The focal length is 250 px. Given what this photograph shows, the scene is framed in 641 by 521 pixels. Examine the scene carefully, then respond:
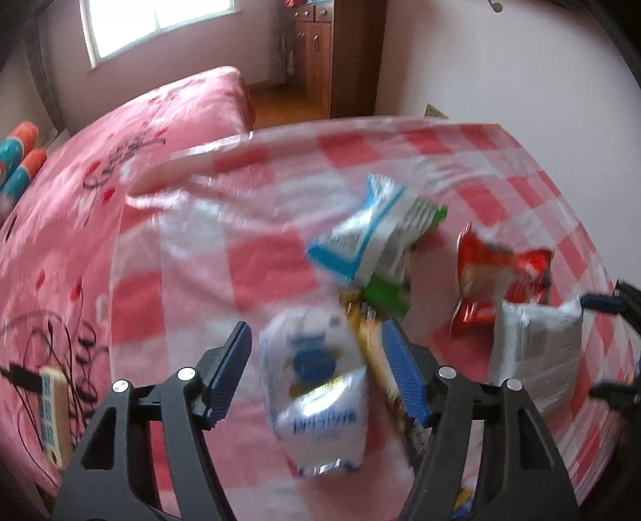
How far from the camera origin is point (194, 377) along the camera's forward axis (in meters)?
0.068

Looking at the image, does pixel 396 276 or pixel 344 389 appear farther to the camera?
pixel 396 276

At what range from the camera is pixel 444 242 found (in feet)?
0.607

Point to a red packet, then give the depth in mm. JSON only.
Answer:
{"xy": [501, 277], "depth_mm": 139}

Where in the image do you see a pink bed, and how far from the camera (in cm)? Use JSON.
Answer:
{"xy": [120, 160], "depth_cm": 45.0}

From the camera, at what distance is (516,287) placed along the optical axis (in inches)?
5.27

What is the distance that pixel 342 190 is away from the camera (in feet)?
0.695

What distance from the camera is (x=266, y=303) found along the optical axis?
156 mm

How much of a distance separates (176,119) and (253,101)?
4.750 ft

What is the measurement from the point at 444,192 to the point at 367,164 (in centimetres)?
8.4

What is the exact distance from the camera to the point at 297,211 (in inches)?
7.77

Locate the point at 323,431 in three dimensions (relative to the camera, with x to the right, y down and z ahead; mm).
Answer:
(3, 82, 98)

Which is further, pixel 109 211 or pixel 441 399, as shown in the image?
pixel 109 211

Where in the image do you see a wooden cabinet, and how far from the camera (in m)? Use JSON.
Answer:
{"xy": [333, 52], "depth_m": 0.962}

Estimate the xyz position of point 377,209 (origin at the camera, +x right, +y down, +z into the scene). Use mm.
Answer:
(39, -33, 151)

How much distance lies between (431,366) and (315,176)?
0.191 meters

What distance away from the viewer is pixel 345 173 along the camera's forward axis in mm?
224

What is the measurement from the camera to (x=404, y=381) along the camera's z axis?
8.2 cm

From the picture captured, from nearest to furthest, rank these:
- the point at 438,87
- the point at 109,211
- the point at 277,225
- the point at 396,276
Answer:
the point at 396,276, the point at 277,225, the point at 109,211, the point at 438,87

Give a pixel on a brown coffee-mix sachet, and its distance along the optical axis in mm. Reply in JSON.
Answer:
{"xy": [377, 353], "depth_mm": 123}

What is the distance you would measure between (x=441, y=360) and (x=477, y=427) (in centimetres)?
5.9

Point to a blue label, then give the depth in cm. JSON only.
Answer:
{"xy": [317, 385], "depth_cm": 11.8}
